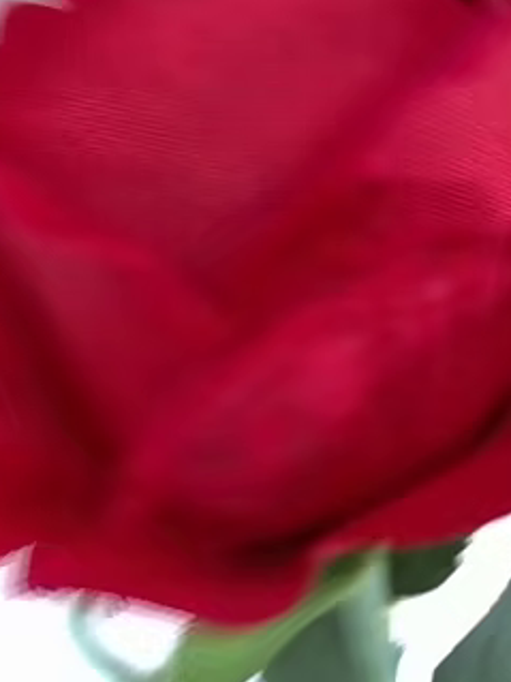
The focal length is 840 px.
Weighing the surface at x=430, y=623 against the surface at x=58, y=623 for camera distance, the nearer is the surface at x=58, y=623.
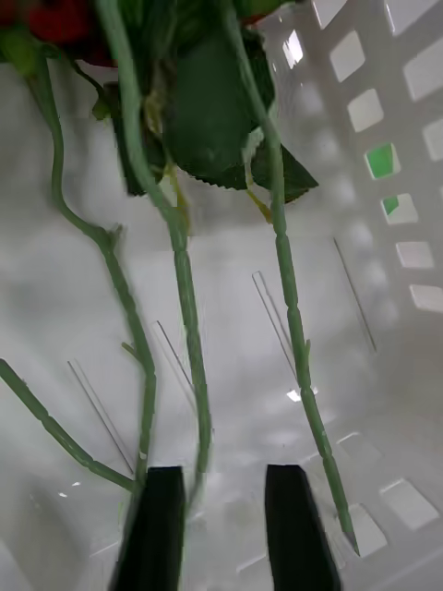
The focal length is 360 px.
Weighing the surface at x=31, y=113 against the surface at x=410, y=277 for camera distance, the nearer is the surface at x=31, y=113.
